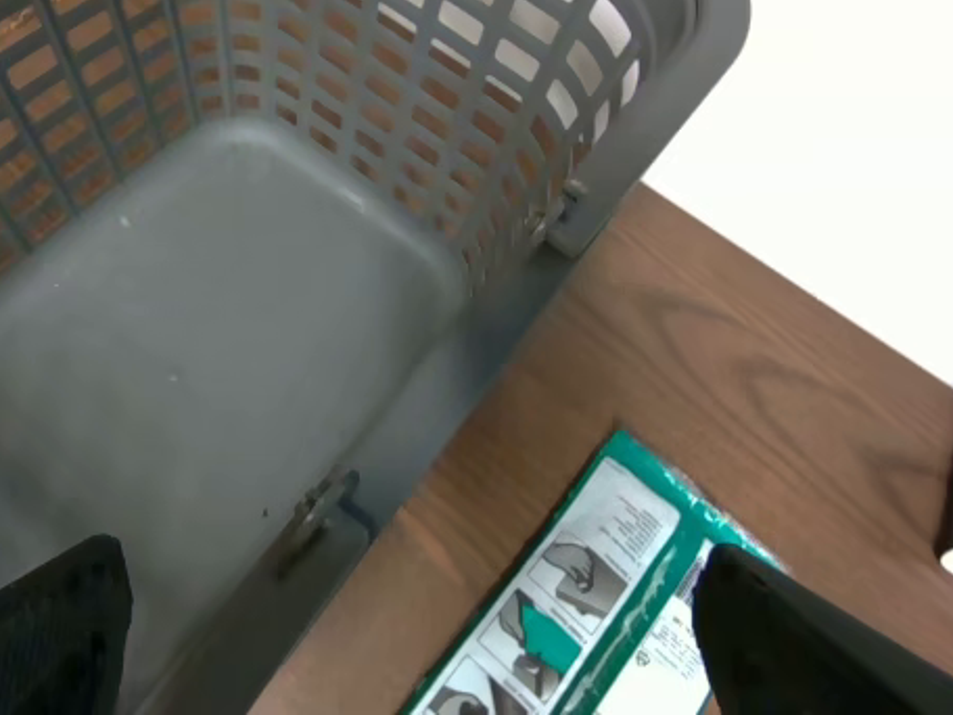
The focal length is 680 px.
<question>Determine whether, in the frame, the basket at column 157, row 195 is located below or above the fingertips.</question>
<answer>above</answer>
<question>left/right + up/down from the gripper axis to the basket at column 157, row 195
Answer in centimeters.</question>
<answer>left: 16.7 centimeters, then down: 3.6 centimeters</answer>
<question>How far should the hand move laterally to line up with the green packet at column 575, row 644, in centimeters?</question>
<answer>right: 9.3 centimeters</answer>
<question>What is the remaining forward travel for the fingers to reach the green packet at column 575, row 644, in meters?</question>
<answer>about 0.204 meters</answer>
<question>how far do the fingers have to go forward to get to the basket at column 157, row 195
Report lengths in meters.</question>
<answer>about 0.362 meters</answer>
